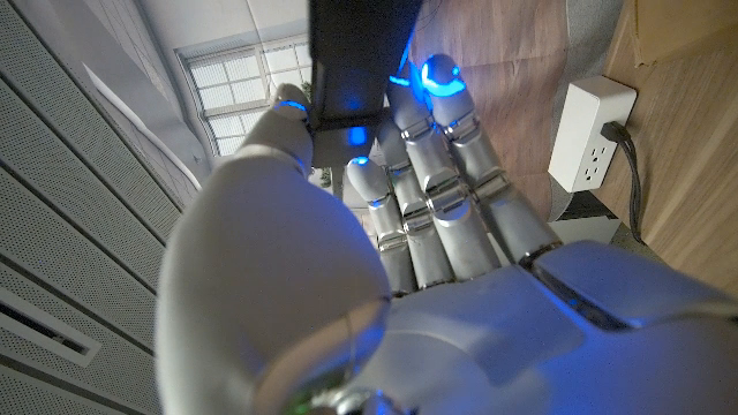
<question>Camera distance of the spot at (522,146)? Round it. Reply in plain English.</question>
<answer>It's 20 inches away.</answer>
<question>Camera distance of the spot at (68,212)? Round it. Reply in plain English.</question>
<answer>It's 38 inches away.</answer>
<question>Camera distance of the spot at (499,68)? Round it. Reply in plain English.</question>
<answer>It's 16 inches away.</answer>
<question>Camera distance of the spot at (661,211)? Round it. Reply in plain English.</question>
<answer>It's 12 inches away.</answer>
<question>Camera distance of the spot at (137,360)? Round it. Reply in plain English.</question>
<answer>It's 45 inches away.</answer>
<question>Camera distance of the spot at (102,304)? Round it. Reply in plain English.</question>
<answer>It's 41 inches away.</answer>
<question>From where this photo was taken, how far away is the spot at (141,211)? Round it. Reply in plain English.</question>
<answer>The camera is 48 inches from the spot at (141,211).</answer>
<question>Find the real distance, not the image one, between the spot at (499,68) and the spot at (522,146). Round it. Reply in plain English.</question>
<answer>Straight line: 6 inches.</answer>
